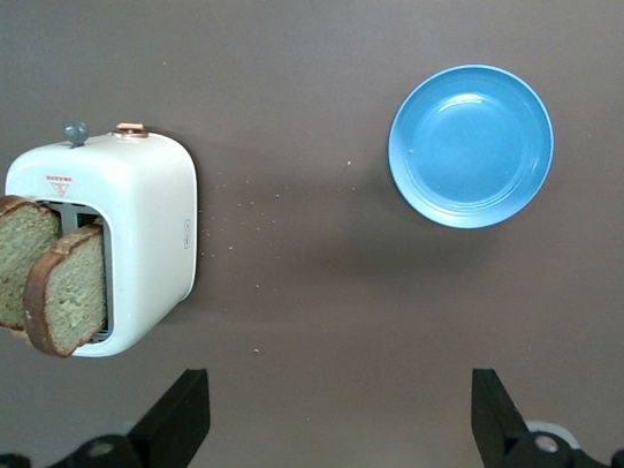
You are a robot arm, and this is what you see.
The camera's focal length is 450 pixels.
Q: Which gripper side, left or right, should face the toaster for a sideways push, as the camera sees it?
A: Left.
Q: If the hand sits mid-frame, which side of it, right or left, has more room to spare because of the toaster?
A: Right.
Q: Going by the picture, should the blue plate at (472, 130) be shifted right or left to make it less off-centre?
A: Left.
